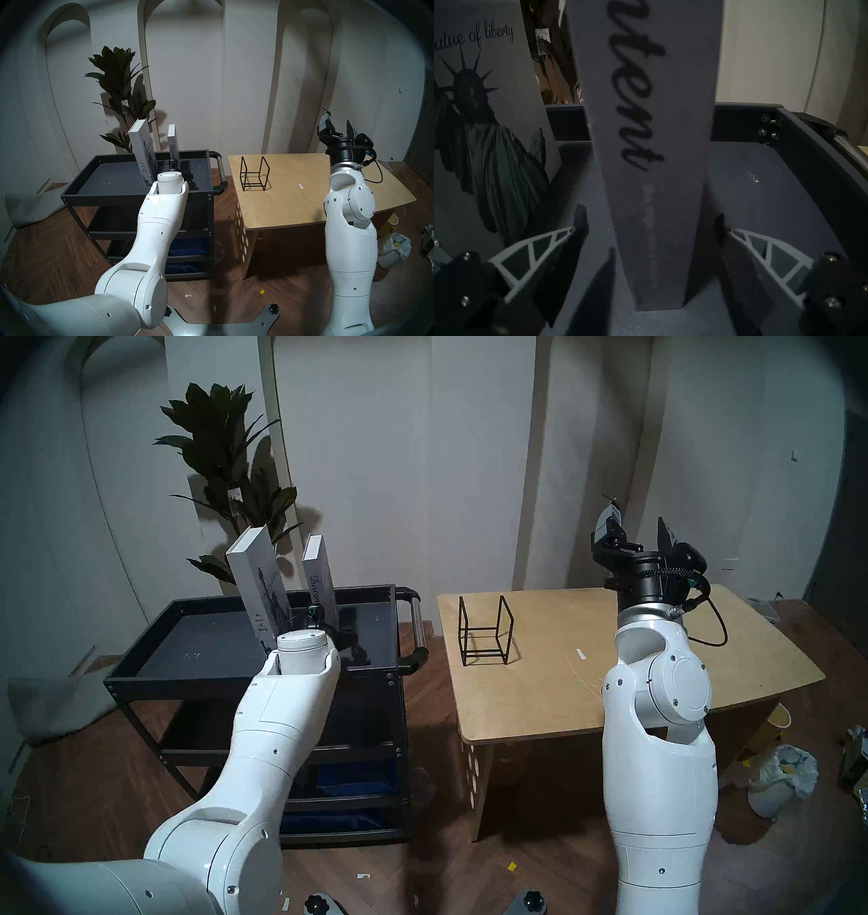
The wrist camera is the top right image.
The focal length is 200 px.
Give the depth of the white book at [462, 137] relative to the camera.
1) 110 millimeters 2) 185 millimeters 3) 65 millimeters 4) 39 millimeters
1
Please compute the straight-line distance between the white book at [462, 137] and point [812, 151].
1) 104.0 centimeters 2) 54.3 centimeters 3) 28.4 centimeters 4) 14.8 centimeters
3
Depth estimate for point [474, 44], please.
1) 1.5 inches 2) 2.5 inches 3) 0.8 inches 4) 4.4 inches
4
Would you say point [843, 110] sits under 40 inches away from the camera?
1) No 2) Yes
1
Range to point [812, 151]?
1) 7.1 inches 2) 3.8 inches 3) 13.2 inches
1
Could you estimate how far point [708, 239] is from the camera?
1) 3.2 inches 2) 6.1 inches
2
